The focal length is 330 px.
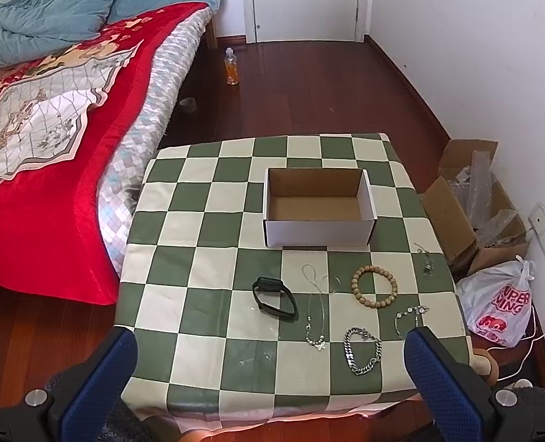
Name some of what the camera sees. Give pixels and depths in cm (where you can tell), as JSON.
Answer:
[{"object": "red cover", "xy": [33, 219], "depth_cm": 58.0}, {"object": "wooden bead bracelet", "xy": [374, 286]}, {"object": "green-and-cream checked table", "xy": [203, 246], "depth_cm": 55.7}, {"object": "bottle", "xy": [232, 67], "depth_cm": 174.6}, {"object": "small silver bracelet", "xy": [408, 317]}, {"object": "silver chain bracelet", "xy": [362, 350]}]

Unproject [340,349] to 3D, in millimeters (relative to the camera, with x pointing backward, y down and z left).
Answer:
(-436, 184, -99)

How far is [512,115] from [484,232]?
43.5 centimetres

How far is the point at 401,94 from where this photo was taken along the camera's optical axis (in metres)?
1.750

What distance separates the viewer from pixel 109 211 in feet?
2.003

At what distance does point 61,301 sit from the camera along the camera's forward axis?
3.128ft

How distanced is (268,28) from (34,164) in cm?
213.6

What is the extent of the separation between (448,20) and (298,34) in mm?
1384

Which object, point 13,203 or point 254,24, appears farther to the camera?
point 254,24

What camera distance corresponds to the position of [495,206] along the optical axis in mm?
970

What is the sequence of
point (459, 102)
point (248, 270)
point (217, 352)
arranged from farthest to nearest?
1. point (459, 102)
2. point (248, 270)
3. point (217, 352)

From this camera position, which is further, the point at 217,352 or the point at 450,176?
the point at 450,176

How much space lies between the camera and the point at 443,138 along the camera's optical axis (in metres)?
1.393

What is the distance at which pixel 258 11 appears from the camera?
207.8cm

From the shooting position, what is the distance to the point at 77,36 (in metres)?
1.404

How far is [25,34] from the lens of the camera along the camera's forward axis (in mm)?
1286

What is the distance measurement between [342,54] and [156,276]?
2.182 metres

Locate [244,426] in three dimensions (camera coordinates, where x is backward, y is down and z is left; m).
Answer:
(-0.442, 0.327, 0.044)
